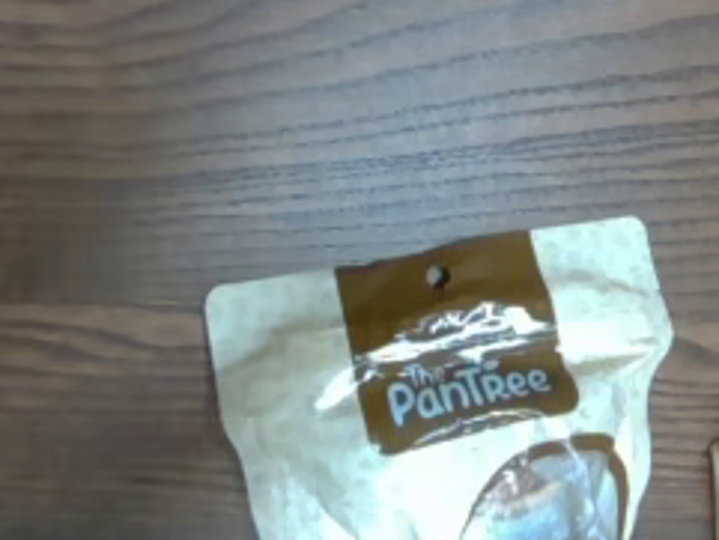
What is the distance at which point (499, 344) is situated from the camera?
0.313 metres

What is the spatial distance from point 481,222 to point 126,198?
0.118 meters

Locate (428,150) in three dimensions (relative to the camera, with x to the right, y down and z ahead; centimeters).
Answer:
(2.4, -4.0, 32.8)

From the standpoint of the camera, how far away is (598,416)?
313 mm

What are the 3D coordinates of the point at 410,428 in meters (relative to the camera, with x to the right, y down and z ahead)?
(0.016, 0.049, 0.304)

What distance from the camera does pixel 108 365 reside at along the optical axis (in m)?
0.317

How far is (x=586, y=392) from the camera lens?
31.2cm

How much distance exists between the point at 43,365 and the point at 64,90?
87 millimetres

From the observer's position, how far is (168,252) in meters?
0.318

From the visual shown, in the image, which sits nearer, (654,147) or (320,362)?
(320,362)

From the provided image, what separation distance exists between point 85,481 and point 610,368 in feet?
0.574

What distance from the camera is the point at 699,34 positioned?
1.115 ft

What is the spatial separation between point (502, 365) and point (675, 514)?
9.8 centimetres

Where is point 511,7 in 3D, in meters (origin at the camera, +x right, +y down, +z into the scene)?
(0.053, -0.090, 0.330)

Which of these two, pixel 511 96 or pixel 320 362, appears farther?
pixel 511 96

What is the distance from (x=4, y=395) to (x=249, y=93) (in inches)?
4.86

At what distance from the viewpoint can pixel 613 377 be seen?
31.7cm

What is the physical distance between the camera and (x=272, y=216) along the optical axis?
1.056 ft

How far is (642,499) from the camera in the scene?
13.60 inches

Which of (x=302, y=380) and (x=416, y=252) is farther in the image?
(x=416, y=252)
